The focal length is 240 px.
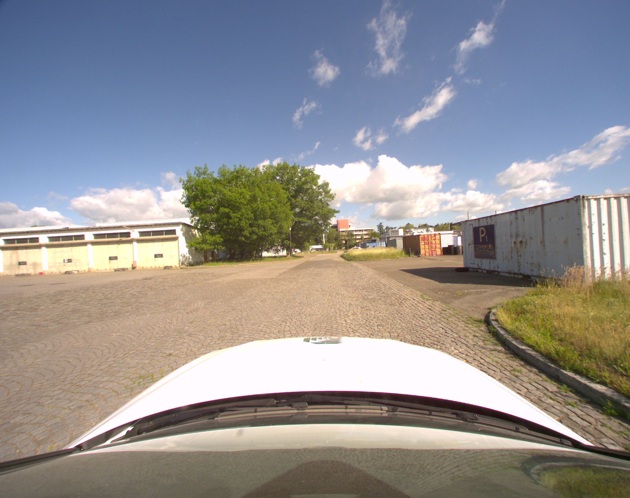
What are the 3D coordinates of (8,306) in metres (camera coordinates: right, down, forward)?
(-11.46, 2.16, 8.68)

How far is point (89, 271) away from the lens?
30.2 m

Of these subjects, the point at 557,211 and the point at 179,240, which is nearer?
the point at 557,211

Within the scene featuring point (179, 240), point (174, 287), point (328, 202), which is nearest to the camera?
point (174, 287)

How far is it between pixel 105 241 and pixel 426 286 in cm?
3758

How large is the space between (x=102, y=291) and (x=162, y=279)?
4861 millimetres

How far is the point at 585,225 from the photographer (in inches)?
262

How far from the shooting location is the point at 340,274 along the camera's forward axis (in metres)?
14.2

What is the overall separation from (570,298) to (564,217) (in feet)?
13.0

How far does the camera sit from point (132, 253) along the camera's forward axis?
3003 cm

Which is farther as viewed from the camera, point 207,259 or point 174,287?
point 207,259

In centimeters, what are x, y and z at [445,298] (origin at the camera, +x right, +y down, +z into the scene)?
(358, 142, 672)

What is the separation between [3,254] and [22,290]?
29001 mm

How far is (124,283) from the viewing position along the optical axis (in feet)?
50.0

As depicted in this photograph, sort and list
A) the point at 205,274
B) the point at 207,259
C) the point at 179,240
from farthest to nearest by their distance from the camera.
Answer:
1. the point at 207,259
2. the point at 179,240
3. the point at 205,274

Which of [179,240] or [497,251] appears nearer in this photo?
[497,251]

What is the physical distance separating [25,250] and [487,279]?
49587 mm

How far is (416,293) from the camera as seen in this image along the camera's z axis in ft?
25.1

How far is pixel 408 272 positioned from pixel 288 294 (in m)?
7.65

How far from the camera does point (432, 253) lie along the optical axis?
27.1 metres

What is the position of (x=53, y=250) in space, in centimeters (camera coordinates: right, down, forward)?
(-3446, 40, 3052)

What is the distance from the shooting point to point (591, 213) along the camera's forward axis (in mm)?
6609

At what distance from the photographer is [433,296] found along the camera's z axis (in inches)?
280
